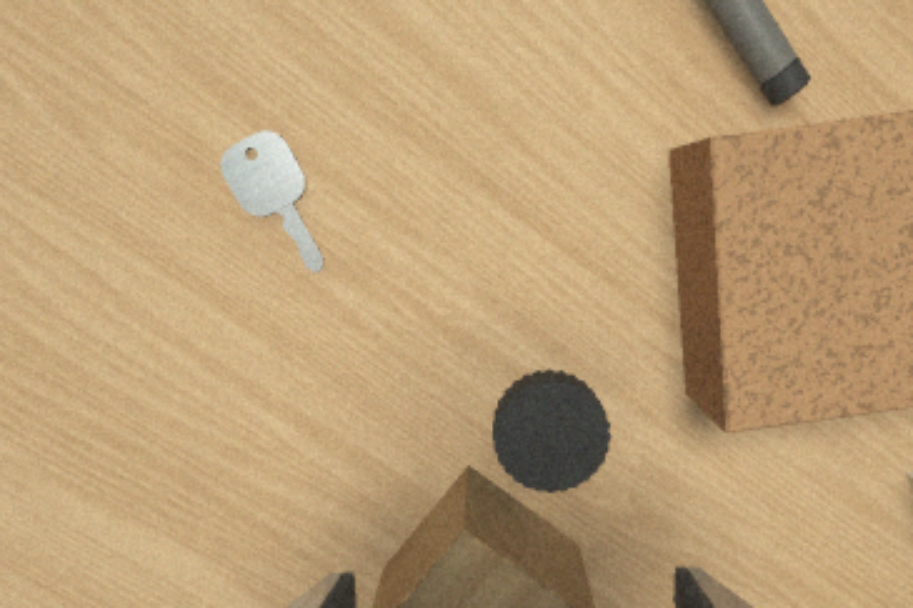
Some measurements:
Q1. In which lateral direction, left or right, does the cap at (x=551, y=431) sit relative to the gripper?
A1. right

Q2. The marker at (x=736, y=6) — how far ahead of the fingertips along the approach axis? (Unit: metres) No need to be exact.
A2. 0.10

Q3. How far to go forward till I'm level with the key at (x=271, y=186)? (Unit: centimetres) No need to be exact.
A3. 11

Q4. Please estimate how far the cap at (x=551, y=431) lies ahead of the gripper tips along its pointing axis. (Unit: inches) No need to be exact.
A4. 4

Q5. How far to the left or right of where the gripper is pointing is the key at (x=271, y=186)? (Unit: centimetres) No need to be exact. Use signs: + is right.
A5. -8

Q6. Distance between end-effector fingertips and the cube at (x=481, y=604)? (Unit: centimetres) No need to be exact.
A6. 8

